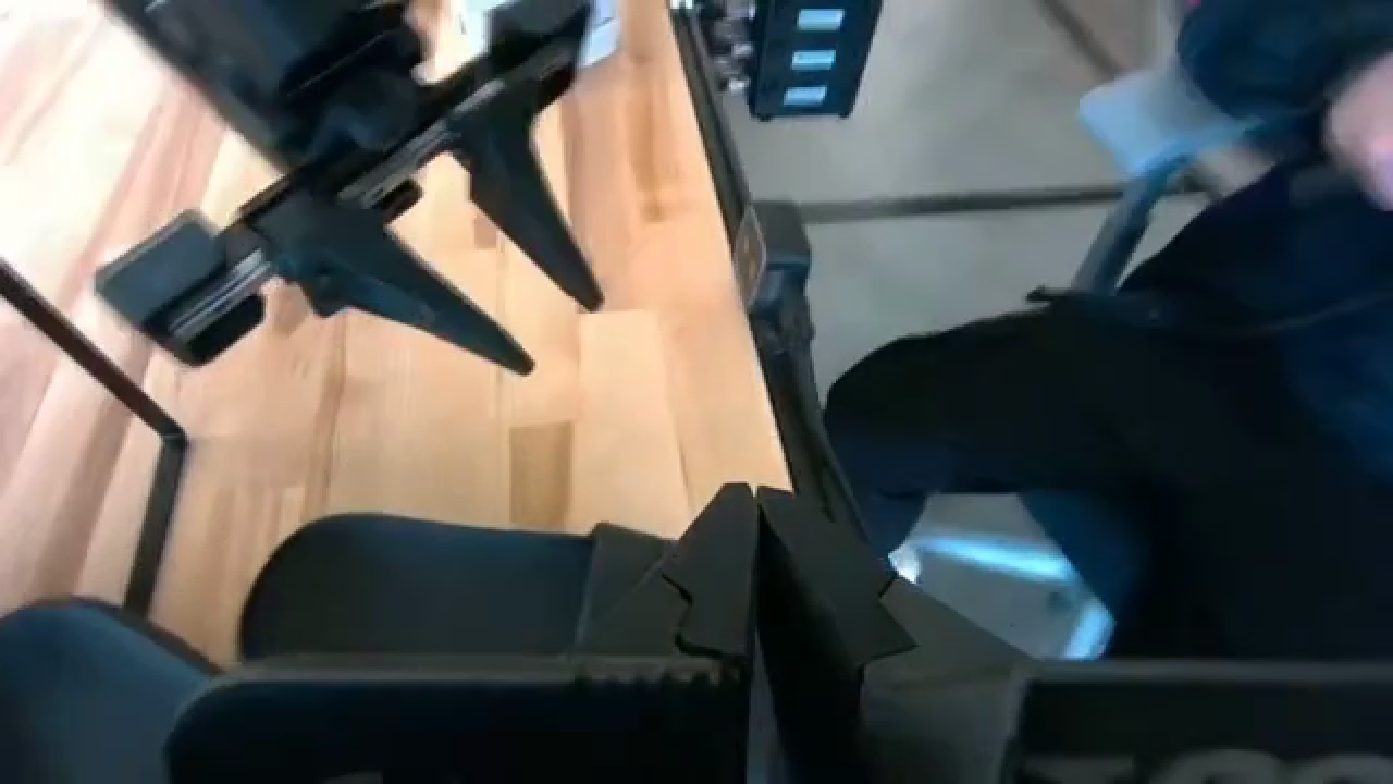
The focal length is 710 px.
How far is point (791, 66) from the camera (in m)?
0.737
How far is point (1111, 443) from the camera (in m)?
0.538
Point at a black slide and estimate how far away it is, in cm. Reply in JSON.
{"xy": [416, 586], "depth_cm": 27.3}
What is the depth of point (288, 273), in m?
0.204
